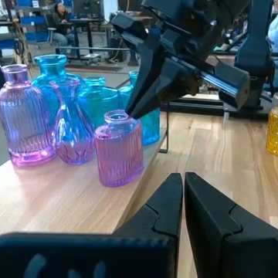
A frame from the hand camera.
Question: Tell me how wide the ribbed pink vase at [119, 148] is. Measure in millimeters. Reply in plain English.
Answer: The true width of the ribbed pink vase at [119, 148] is 56 mm.

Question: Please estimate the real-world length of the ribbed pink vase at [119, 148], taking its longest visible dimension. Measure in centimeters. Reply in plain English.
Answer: Lengthwise, the ribbed pink vase at [119, 148] comes in at around 9.3 cm.

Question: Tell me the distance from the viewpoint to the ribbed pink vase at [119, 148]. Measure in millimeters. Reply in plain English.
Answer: The range from the camera to the ribbed pink vase at [119, 148] is 298 mm.

